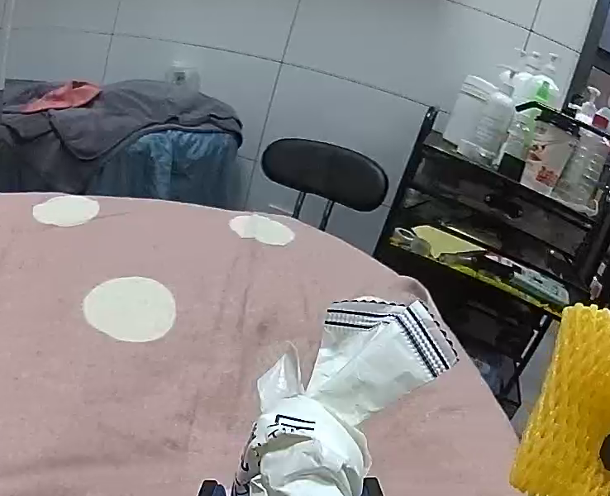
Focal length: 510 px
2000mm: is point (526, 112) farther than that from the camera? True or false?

False

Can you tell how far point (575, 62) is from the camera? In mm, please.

Maybe 1119mm.

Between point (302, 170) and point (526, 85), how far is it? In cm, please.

It's about 55.8cm.

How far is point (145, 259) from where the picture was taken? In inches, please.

Depth: 16.3in.

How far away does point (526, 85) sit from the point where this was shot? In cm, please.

I'd estimate 90.7cm.

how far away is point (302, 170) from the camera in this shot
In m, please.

Looks like 1.220m.

